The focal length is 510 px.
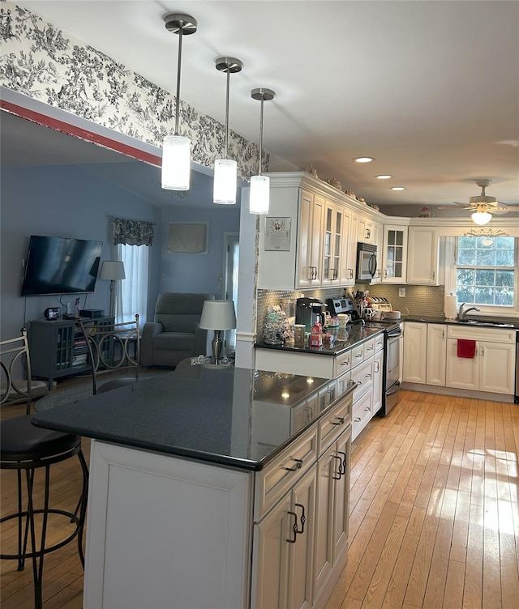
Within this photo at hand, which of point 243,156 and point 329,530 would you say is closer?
point 329,530

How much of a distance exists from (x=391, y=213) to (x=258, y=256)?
12.3 ft

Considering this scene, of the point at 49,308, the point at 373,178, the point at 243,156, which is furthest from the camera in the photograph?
the point at 373,178

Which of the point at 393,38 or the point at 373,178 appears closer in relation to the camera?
the point at 393,38

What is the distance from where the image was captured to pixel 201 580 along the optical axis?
164 cm

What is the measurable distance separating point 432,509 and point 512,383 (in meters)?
3.38

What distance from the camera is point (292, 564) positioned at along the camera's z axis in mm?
1860

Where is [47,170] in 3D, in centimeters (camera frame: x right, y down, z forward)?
(-100, -63, 239)

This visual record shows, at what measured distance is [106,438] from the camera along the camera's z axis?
172 centimetres

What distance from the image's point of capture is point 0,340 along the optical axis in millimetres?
2244

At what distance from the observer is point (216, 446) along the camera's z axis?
165 centimetres

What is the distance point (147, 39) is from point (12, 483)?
2.67 meters

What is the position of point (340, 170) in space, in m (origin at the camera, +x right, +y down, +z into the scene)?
(0.76, -1.26, 4.78)

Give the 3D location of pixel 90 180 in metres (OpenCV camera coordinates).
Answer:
(-0.90, -0.66, 2.73)

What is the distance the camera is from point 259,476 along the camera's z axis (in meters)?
1.60

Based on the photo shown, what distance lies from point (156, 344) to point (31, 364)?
3.66ft

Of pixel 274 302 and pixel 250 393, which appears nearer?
pixel 250 393

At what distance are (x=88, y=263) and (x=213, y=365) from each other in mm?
905

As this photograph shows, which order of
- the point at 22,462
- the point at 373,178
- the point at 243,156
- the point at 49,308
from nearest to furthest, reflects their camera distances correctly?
the point at 22,462
the point at 49,308
the point at 243,156
the point at 373,178

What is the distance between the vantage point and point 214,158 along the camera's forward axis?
3.41m

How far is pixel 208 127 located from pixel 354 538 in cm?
267

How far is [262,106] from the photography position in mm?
2922

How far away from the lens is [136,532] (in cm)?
175
